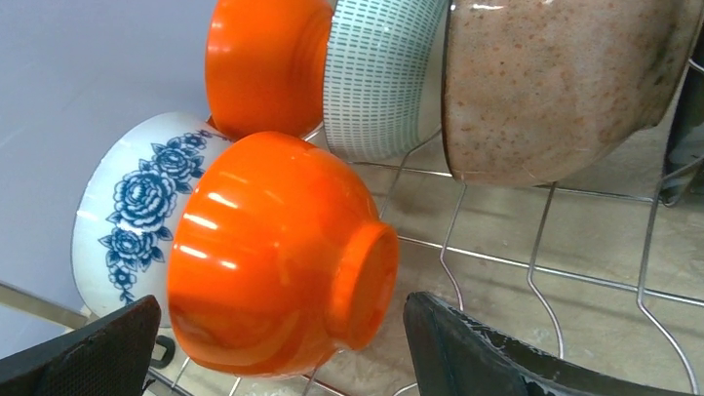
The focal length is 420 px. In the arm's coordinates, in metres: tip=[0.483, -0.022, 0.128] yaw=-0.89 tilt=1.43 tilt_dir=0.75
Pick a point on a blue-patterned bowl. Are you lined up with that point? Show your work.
Blue-patterned bowl: at (159, 158)
Going straight down, the gripper lands at: (288, 301)
Offset right in the picture ≈ -0.051 m
Offset up in the picture ≈ 0.066 m
Picture right, in the arm's axes = (cos(yaw), sin(yaw)) = (cos(-0.89), sin(-0.89)) = (0.629, -0.777)
Picture up, in the arm's axes = (-sin(yaw), cos(yaw)) = (0.777, 0.629)
Move = offset right * picture right + offset up * picture up = -0.051 * (0.629, -0.777) + 0.066 * (0.777, 0.629) = (0.019, 0.081) m
New position = tip + move = (0.483, -0.022) + (0.019, 0.081) = (0.502, 0.059) m
Length of the move = sqrt(0.019^2 + 0.081^2) = 0.083 m
Lined up (within 0.02 m)? 0.083 >= 0.02, so no
